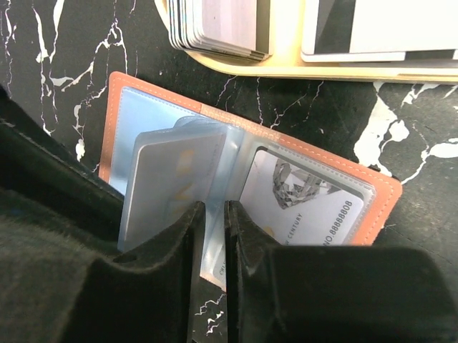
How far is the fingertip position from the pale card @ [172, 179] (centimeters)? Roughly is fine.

Approximately 3 cm.

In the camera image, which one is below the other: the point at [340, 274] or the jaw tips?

In the camera image, the point at [340, 274] is below the jaw tips.

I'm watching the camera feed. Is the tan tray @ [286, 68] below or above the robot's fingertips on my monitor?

The tan tray @ [286, 68] appears above the robot's fingertips in the image.

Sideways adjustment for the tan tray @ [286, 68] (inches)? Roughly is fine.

It's 1 in to the right.

